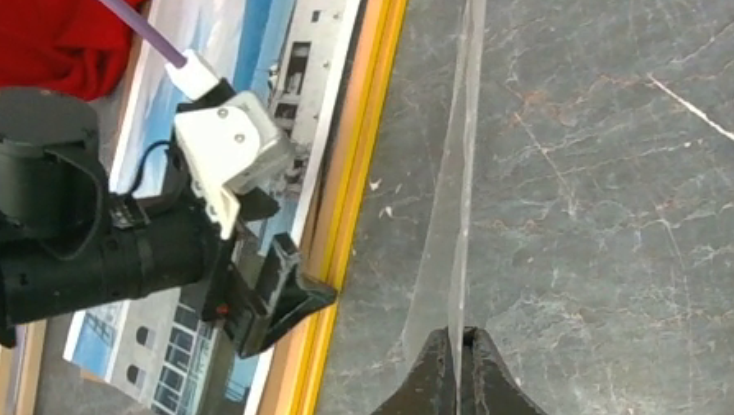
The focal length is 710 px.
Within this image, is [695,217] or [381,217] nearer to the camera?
[695,217]

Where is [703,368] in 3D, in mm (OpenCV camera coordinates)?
(177, 84, 347)

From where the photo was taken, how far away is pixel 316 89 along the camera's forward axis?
0.583m

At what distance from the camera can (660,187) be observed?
383mm

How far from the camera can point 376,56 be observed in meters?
0.537

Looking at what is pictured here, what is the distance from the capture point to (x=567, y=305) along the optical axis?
40.7 cm

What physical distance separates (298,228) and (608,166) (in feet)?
0.836

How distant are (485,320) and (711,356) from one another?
0.143 meters

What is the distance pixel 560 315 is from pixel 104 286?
0.843ft

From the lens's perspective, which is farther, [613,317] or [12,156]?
[613,317]

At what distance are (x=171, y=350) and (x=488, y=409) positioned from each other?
1.950 feet

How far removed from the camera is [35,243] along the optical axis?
1.263 ft

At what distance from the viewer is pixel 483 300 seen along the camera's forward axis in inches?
17.56

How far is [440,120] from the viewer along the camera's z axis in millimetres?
497

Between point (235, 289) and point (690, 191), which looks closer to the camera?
point (690, 191)

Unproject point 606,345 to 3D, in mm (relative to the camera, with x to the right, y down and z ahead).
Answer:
(136, 78, 385)

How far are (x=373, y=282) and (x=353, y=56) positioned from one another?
0.583ft

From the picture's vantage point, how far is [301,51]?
0.604 metres

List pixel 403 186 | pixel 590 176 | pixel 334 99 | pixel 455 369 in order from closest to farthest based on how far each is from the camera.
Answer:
pixel 455 369 → pixel 590 176 → pixel 403 186 → pixel 334 99

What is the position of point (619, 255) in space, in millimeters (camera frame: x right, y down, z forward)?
(145, 27, 391)

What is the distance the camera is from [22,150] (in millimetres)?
342

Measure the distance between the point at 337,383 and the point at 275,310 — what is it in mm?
96

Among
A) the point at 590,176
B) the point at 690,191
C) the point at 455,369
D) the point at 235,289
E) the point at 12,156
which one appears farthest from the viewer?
the point at 235,289
